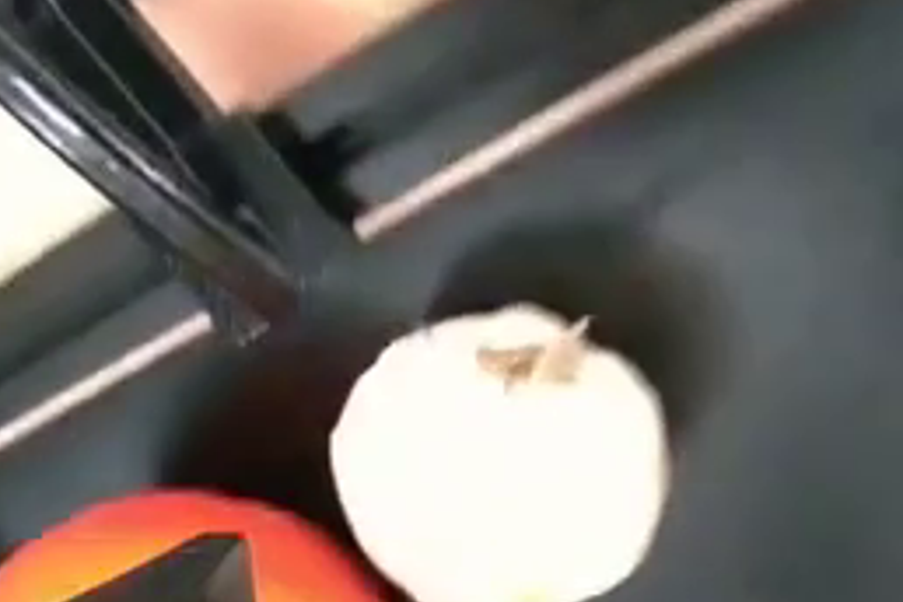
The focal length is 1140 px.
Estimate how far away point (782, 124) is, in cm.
15.6
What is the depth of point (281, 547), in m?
0.167
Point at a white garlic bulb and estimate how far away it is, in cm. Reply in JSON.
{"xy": [498, 439], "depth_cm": 14.4}
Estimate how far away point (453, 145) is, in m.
0.166
